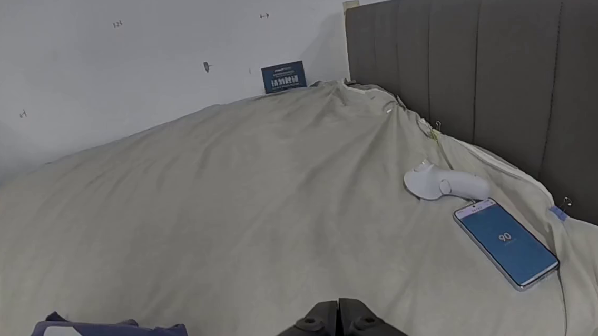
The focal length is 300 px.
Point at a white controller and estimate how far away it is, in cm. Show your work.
Pixel: (425, 181)
Edges: (405, 173), (487, 198)
Size in the image = √((487 - 405)² + (198 - 173)²) = 86 px
Physical size ≈ 12.9 cm
Depth = focal length · physical size / size in the image = 300 · 12.9 / 86 = 45.0 cm
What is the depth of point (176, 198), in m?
0.521
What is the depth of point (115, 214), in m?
0.486
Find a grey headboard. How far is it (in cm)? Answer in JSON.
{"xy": [559, 80], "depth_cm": 30.8}
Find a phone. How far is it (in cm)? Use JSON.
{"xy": [503, 238], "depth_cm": 34.2}
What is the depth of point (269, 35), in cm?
112.0
